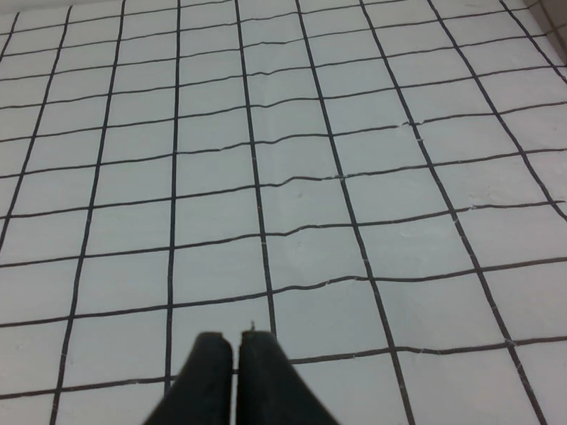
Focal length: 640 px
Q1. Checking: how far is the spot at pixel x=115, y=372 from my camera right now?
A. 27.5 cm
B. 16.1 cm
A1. A.

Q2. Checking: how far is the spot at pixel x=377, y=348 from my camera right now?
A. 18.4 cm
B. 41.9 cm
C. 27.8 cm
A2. C.

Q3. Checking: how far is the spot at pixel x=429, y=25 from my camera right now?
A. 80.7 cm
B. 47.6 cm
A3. B.

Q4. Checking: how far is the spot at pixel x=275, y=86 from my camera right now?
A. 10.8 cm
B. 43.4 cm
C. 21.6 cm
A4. B.

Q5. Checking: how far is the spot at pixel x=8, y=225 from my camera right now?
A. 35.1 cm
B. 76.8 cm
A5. A.

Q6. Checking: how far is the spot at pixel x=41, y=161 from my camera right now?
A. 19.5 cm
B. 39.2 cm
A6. B.

